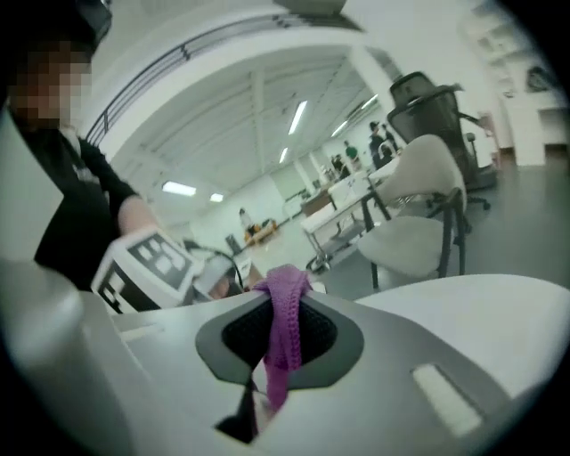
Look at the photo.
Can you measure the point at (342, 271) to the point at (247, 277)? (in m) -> 0.91 m
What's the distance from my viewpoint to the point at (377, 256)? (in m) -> 0.52 m
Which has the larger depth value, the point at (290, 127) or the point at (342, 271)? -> the point at (290, 127)
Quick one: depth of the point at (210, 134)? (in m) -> 2.11 m
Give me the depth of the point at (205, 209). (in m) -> 5.04 m
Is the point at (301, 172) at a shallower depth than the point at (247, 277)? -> no
